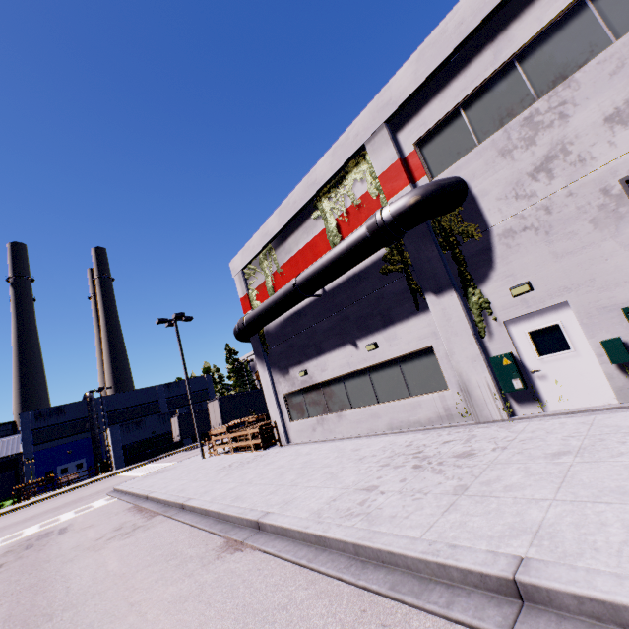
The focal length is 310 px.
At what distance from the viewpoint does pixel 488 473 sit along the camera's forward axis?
17.5ft

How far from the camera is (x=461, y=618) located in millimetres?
2945

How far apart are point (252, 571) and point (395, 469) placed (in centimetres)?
349

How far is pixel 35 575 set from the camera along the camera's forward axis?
8.28 m

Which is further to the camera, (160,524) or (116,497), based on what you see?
(116,497)

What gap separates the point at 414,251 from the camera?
10206 mm

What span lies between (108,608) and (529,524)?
670 centimetres

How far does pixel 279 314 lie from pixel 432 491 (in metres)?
10.7

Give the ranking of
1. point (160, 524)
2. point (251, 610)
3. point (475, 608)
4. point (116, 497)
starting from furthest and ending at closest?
point (116, 497) > point (160, 524) > point (251, 610) > point (475, 608)

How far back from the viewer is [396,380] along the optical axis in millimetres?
11494

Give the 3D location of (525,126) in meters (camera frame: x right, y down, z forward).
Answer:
(5.31, -4.74, 7.96)

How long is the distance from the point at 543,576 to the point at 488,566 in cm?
49

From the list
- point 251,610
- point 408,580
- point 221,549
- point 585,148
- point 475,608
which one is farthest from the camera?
point 585,148

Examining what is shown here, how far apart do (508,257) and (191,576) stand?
10.0 m

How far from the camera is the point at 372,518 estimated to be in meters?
5.02

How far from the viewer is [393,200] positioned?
10.7m

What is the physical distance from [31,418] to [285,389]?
141 feet

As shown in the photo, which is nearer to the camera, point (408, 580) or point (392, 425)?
point (408, 580)

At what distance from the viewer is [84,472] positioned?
136ft

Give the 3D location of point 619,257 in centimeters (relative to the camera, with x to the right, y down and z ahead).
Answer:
(663, -124, 687)

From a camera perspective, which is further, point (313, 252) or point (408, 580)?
point (313, 252)

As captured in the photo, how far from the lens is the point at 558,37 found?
7458 mm

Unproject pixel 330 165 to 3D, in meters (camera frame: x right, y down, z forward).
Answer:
(0.62, -5.94, 12.61)
